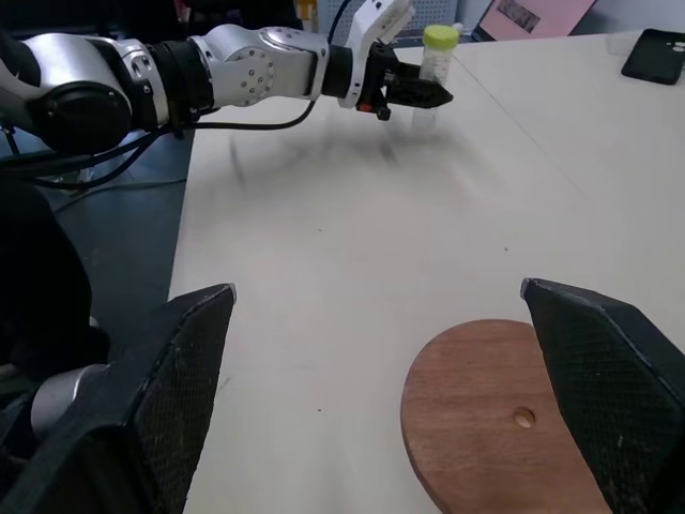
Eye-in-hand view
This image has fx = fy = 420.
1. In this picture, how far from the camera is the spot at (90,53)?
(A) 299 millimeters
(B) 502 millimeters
A
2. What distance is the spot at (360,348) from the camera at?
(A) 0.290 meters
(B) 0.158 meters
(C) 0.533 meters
A
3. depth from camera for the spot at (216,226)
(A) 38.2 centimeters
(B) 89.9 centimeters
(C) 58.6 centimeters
A
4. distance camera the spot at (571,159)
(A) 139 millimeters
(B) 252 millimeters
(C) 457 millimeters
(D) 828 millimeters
C
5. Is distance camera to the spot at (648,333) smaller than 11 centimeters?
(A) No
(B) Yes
B
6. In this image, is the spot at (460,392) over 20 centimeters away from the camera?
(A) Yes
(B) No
A
